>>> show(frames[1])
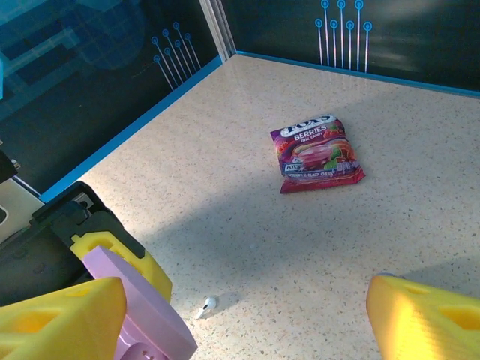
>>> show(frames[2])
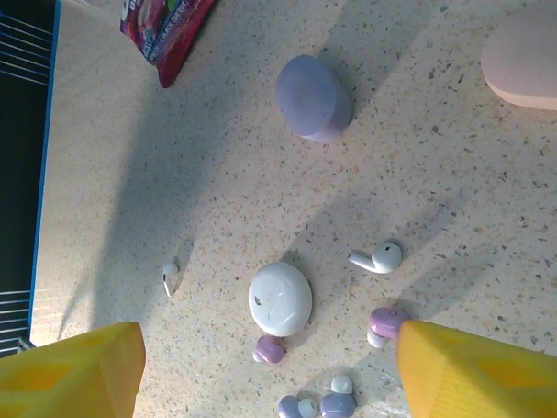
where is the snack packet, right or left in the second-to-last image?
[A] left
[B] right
B
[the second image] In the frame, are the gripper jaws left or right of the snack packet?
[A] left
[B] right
B
